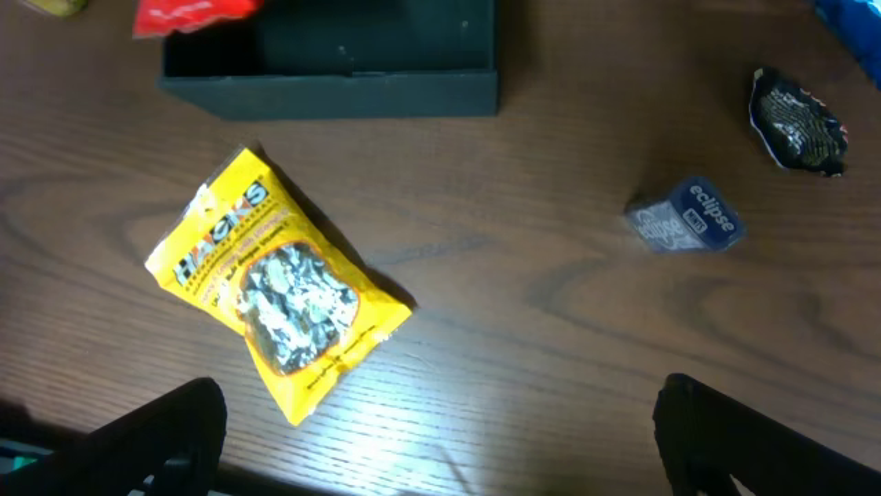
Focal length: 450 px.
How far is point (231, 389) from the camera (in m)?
0.332
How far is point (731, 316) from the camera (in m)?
0.293
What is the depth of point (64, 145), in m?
0.353
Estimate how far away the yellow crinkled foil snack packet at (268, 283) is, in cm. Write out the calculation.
Physical size ≈ 16.5 cm
Endpoints: (190, 203), (351, 367)
Apparent size = √((351 − 190)² + (367 − 203)²) = 230 px
Distance = focal length × physical size / apparent size = 450 × 16.5 / 230 = 32.3 cm
